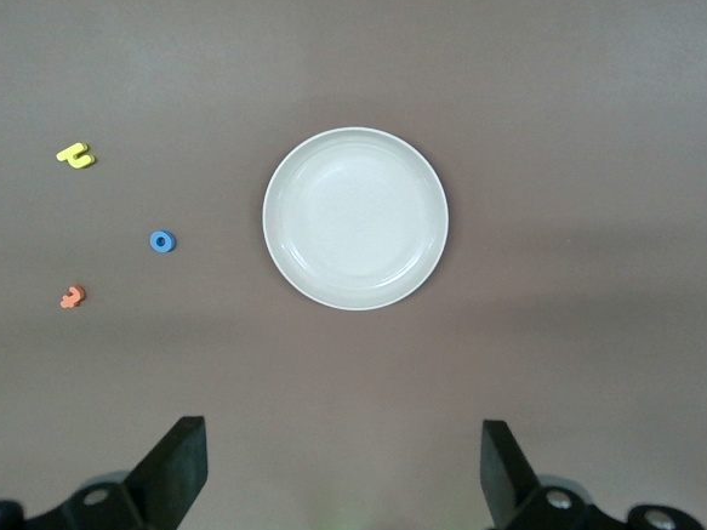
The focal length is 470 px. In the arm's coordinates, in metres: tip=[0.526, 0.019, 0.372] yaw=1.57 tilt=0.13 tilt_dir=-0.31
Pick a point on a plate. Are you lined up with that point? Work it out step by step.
Plate: pixel (355, 211)
Where the gripper would land: (378, 233)
Gap right in the picture ≈ -0.025 m
Gap up in the picture ≈ 0.025 m
Picture right, in the arm's axes = (cos(yaw), sin(yaw)) = (cos(1.57), sin(1.57)) = (0.001, 1.000)
Picture up, in the arm's axes = (-sin(yaw), cos(yaw)) = (-1.000, 0.001)
Move = gap right × picture right + gap up × picture up = -0.025 × (0.001, 1.000) + 0.025 × (-1.000, 0.001) = (-0.025, -0.025) m
Goal = tip + move = (0.526, 0.019) + (-0.025, -0.025) = (0.501, -0.006) m
Distance to move = √((-0.025)² + (-0.025)²) = 0.035 m
Lined up (within 0.02 m)? 0.035 ≥ 0.02, so no
